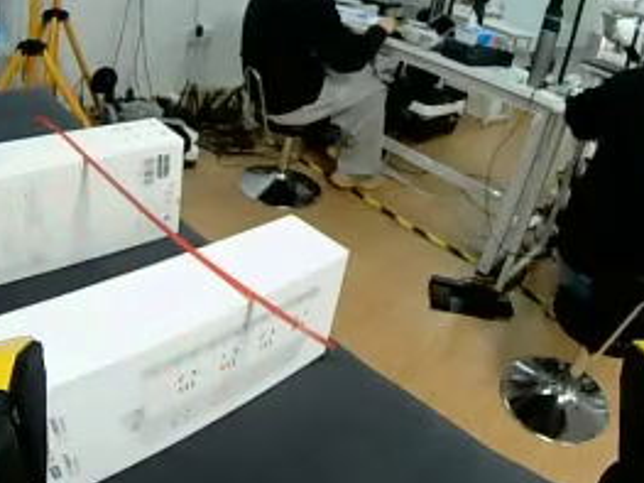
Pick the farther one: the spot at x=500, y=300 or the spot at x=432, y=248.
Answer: The spot at x=432, y=248
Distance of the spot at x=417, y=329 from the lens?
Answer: Approx. 1.68 meters
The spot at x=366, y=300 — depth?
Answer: Approx. 1.78 meters
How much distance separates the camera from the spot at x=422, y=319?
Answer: Approx. 1.73 meters
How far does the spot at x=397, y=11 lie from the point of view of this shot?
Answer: Approx. 2.32 meters
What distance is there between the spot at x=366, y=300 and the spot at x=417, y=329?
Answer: Approx. 0.21 meters
